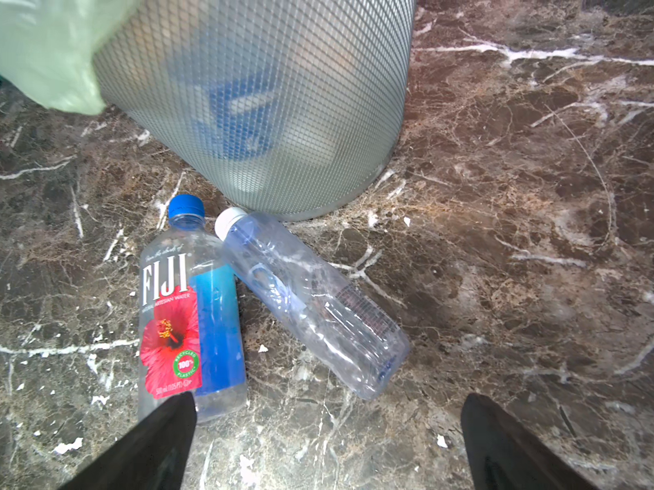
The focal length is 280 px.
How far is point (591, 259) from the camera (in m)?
0.201
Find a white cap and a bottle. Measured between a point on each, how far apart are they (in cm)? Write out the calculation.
White cap: pixel (229, 217), depth ≈ 23.9 cm
Bottle: pixel (333, 319), depth ≈ 17.9 cm
Gap in the image plane ≈ 11.2 cm
Depth gap = 23.9 − 17.9 = 6.0 cm
Total distance = √(gap in the image plane² + depth gap²) = √(11.2² + 6.0²) = 12.7 cm
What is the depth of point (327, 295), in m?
0.185
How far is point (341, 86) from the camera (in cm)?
16.8
